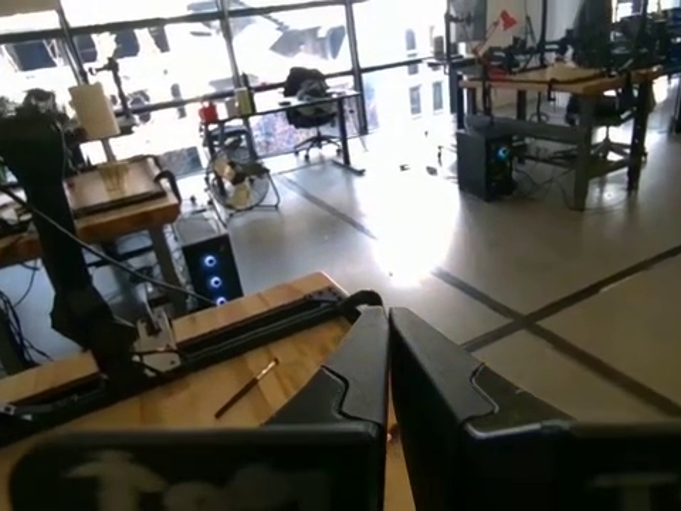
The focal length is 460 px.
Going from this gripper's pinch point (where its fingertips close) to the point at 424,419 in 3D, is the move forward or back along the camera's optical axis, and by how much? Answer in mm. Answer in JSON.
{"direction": "back", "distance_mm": 33}

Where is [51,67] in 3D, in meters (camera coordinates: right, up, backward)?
(-2.466, 1.607, -3.942)

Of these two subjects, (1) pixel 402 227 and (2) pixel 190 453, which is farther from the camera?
(1) pixel 402 227

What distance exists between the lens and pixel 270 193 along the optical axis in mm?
4400

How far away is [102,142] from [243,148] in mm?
2043

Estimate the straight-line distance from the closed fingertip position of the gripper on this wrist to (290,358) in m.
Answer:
0.649

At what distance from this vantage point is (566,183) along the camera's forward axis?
3475 mm

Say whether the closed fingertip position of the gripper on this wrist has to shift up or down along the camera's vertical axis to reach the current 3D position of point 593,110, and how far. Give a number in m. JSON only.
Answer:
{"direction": "up", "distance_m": 0.975}

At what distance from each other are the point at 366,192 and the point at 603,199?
1.899 meters

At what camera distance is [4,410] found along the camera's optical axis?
636 mm

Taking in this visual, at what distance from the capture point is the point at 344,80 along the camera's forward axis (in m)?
4.956

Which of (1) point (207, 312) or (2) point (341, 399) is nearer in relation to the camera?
(2) point (341, 399)

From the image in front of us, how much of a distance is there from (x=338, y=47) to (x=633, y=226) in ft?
11.130

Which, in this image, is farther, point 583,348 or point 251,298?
point 583,348

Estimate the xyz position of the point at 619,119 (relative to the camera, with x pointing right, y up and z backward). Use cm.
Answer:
(194.6, 94.6, -314.3)

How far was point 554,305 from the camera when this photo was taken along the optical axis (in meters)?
2.223

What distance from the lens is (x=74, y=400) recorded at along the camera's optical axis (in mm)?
675

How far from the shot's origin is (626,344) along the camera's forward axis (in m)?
1.900

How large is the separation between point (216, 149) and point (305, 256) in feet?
5.910

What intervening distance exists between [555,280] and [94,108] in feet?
8.242

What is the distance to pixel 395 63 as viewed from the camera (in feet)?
16.426

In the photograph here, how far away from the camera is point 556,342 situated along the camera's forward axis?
1.970 m

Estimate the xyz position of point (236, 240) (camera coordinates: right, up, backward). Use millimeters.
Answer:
(-807, 117, -3604)

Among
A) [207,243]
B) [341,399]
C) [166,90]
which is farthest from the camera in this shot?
[166,90]

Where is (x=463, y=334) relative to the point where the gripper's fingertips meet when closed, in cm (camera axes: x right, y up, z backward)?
(55.5, -34.5, -201.7)

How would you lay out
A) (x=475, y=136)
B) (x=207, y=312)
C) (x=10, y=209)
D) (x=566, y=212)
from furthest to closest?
1. (x=475, y=136)
2. (x=566, y=212)
3. (x=10, y=209)
4. (x=207, y=312)

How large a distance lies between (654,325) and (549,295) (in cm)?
46.7
